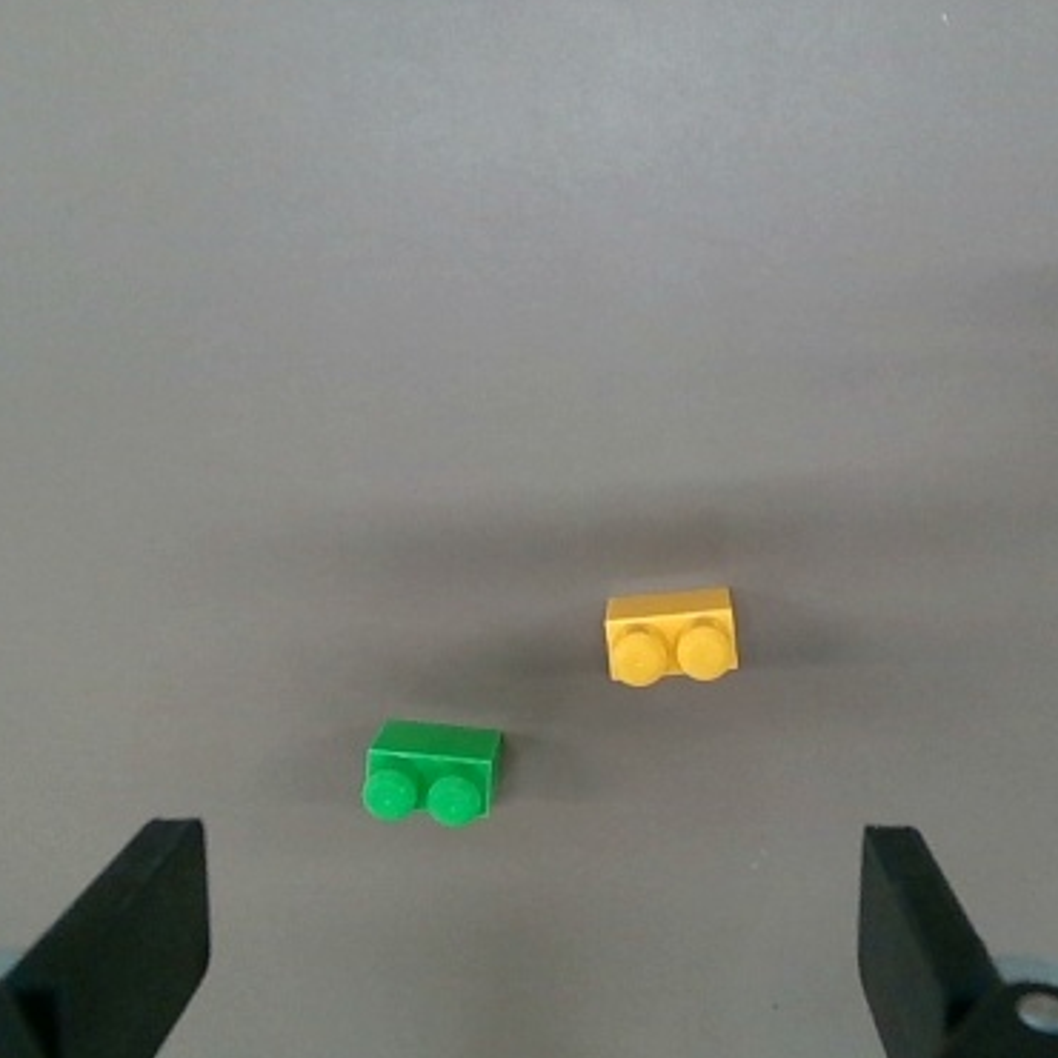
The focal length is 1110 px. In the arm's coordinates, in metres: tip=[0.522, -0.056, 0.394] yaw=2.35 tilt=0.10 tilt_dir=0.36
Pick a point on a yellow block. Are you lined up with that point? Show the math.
Yellow block: pixel (661, 633)
Spot straight below the gripper: (619, 416)
Gap right in the picture ≈ 0.020 m
Gap up in the picture ≈ -0.101 m
Picture right, in the arm's axes = (cos(yaw), sin(yaw)) = (cos(2.35), sin(2.35)) = (-0.703, 0.711)
Picture up, in the arm's axes = (-sin(yaw), cos(yaw)) = (-0.711, -0.703)
Move = gap right · picture right + gap up · picture up = 0.020 · (-0.703, 0.711) + (-0.101) · (-0.711, -0.703) = (0.058, 0.085) m
Goal = tip + move = (0.522, -0.056) + (0.058, 0.085) = (0.580, 0.029) m
Distance to move = √(0.058² + 0.085²) = 0.103 m
Lined up (within 0.02 m)? 0.103 ≥ 0.02, so no
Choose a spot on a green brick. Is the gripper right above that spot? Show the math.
Green brick: pixel (438, 767)
Spot straight below the gripper: (619, 416)
Gap right in the picture ≈ -0.087 m
Gap up in the picture ≈ -0.161 m
Picture right, in the arm's axes = (cos(yaw), sin(yaw)) = (cos(2.35), sin(2.35)) = (-0.703, 0.711)
Picture up, in the arm's axes = (-sin(yaw), cos(yaw)) = (-0.711, -0.703)
Move = gap right · picture right + gap up · picture up = -0.087 · (-0.703, 0.711) + (-0.161) · (-0.711, -0.703) = (0.176, 0.051) m
Goal = tip + move = (0.522, -0.056) + (0.176, 0.051) = (0.698, -0.005) m
Distance to move = √(0.176² + 0.051²) = 0.183 m
Lined up (within 0.02 m)? 0.183 ≥ 0.02, so no
